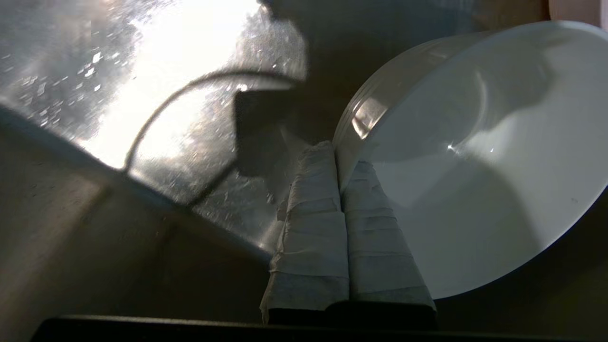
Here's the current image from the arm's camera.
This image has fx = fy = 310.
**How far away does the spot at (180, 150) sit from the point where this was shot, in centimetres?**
That's 18.4 cm.

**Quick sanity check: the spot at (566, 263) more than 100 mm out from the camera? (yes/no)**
Yes.

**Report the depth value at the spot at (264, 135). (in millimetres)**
The depth is 193 mm.

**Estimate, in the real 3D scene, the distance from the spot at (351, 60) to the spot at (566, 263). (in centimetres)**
Roughly 18.4 cm in a straight line.

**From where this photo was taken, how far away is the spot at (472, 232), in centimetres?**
I'd say 18.5 cm.

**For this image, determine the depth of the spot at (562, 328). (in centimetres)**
17.5 cm.

